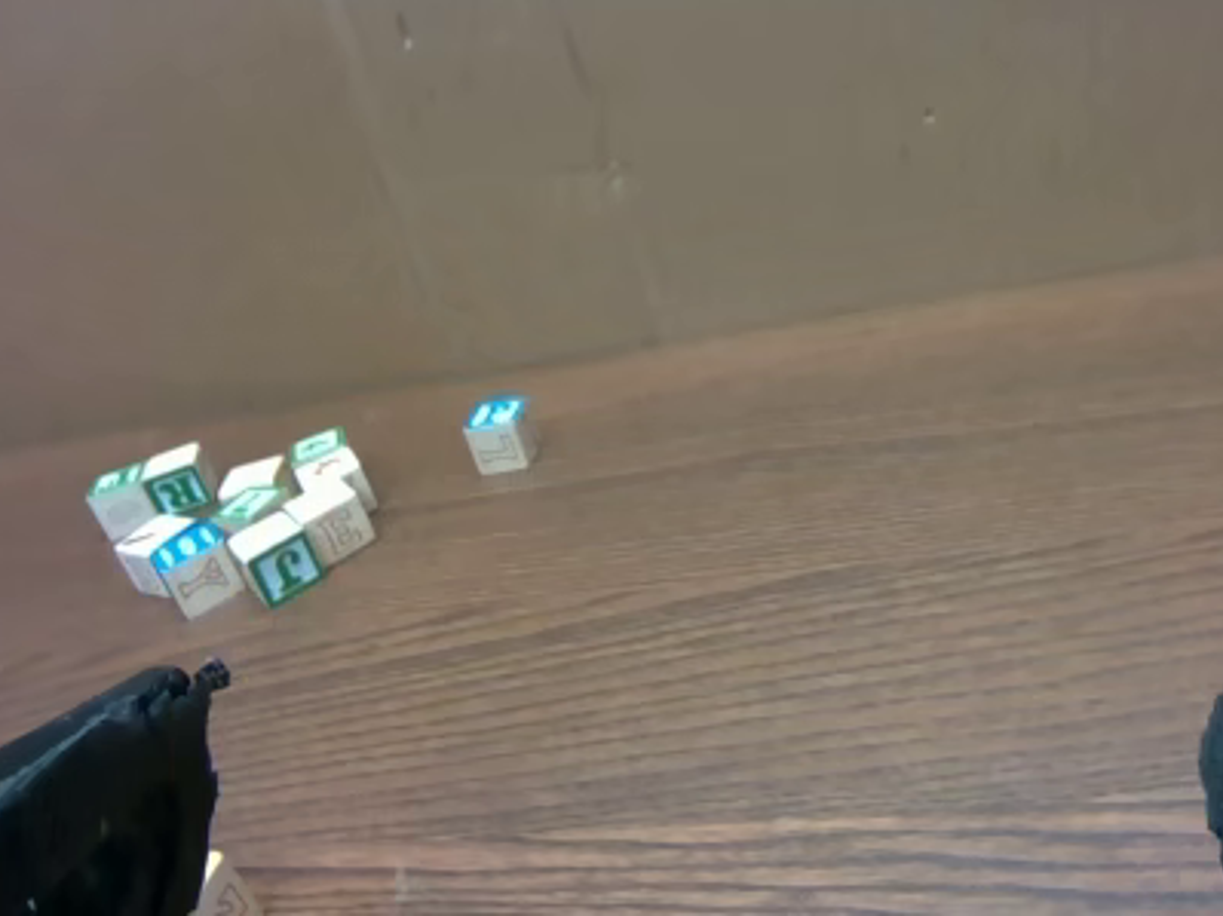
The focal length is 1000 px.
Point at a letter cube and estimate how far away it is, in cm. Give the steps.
Position in the image: (280, 562)
Edge pixels: (257, 525), (297, 594)
Size in the image = √((297 - 257)² + (594 - 525)²) = 80 px
Physical size ≈ 3.9 cm
Depth = focal length · physical size / size in the image = 1000 · 3.9 / 80 = 48.8 cm
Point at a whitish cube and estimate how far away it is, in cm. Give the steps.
Position in the image: (326, 507)
Edge pixels: (310, 488), (354, 550)
Size in the image = √((354 - 310)² + (550 - 488)²) = 76 px
Physical size ≈ 3.9 cm
Depth = focal length · physical size / size in the image = 1000 · 3.9 / 76 = 51.3 cm
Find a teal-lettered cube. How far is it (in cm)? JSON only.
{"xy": [176, 476], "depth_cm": 58.2}
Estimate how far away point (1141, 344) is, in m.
0.52
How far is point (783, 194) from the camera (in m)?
0.60
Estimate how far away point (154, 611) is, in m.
0.50
